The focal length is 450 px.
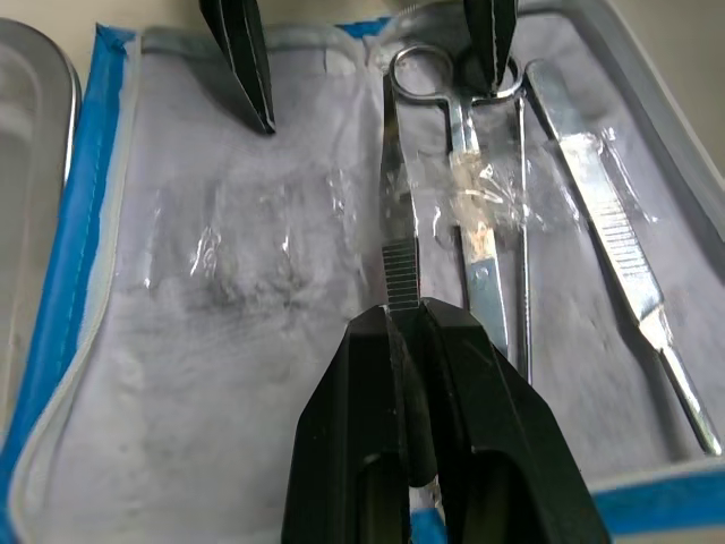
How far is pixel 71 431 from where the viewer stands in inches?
3.99

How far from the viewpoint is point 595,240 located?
122mm

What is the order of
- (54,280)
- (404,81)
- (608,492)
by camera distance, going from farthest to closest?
(404,81) → (54,280) → (608,492)

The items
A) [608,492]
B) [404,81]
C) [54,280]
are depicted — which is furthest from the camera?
[404,81]

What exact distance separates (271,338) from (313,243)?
28mm

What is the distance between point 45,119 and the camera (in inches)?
6.08

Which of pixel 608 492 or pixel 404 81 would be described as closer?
pixel 608 492

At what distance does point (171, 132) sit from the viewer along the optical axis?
5.25 inches

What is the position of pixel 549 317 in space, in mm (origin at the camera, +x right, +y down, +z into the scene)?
(48, 12, 115)

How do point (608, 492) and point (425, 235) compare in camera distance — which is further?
point (425, 235)

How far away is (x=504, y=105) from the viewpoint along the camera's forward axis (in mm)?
143

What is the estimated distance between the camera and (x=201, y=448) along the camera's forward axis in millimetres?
100

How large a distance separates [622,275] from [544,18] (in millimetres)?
99

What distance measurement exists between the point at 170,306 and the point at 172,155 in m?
0.047

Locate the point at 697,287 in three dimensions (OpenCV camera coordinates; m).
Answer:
(0.087, 0.004, 0.115)

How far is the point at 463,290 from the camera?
0.120 meters

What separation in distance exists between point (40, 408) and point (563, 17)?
0.201m

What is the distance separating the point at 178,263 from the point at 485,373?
85 millimetres

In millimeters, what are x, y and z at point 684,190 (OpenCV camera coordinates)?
(92, -23, 126)

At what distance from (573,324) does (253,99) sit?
0.369 feet

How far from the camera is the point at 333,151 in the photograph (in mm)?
136

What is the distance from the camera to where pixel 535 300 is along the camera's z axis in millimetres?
117

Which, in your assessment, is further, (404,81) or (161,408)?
(404,81)
